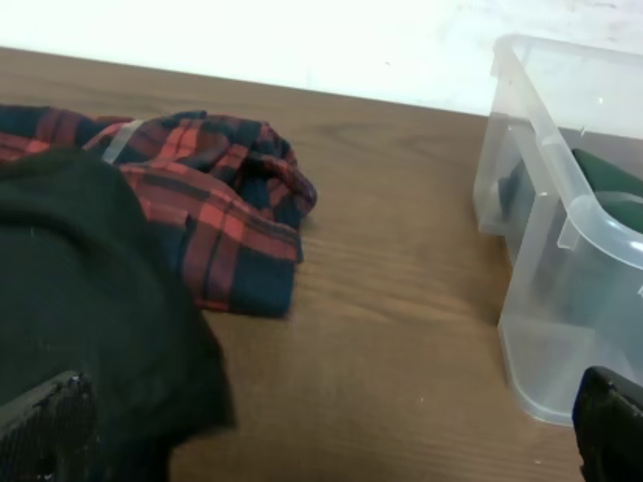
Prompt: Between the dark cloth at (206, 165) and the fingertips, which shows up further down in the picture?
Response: the fingertips

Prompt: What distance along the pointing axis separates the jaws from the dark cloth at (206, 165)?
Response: 24 centimetres

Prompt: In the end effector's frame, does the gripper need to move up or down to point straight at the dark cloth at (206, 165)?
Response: down

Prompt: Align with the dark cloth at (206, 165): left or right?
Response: left

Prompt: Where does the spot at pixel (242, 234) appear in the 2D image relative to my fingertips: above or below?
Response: above

